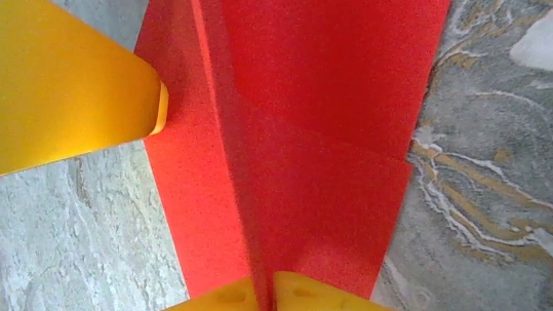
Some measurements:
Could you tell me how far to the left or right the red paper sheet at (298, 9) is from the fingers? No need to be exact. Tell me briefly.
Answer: Roughly 7 millimeters to the right.
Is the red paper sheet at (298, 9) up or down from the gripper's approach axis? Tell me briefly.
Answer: It's up.
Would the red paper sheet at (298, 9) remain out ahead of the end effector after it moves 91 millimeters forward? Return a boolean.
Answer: false
